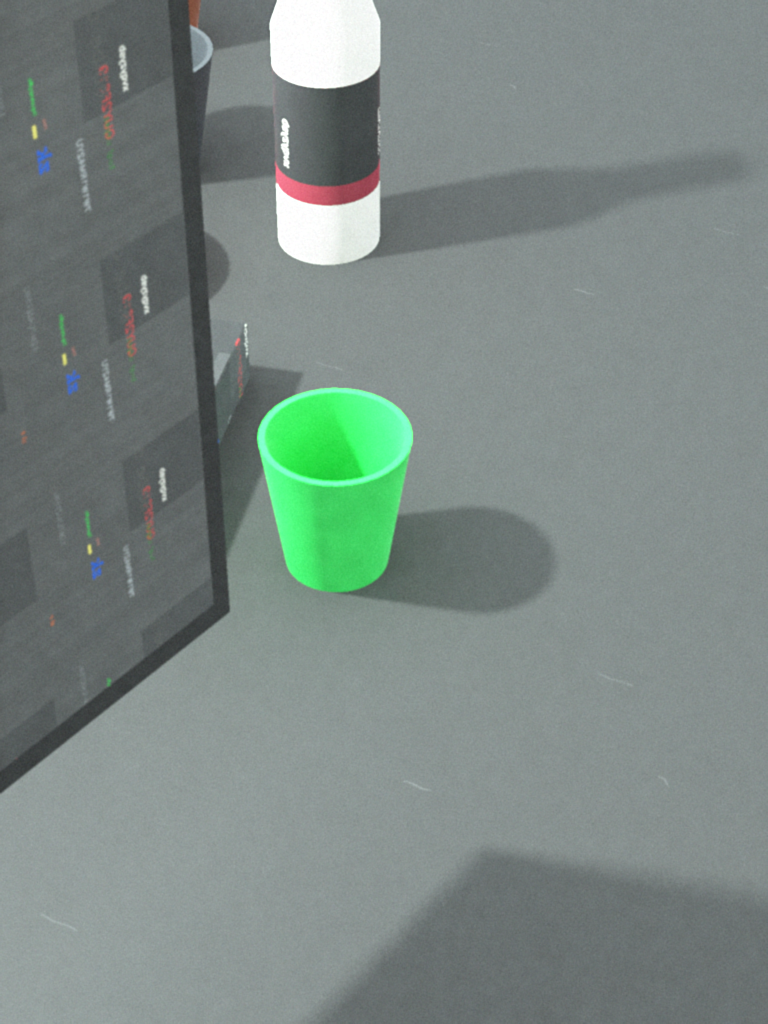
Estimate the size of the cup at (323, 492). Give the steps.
Physical size ~ 9.4 cm
Opposite edges: (305, 584), (344, 389)
Apparent size = sqrt((344 - 305)**2 + (584 - 389)**2) = 199 px
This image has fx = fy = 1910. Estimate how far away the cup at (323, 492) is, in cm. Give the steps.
Depth = focal length * physical size / apparent size = 1910 * 9.4 / 199 = 90.2 cm
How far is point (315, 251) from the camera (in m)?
1.112
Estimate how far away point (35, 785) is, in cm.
81.8
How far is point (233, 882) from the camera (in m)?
0.780
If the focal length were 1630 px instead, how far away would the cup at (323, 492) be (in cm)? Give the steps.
Depth = focal length * physical size / apparent size = 1630 * 9.4 / 199 = 77.0 cm
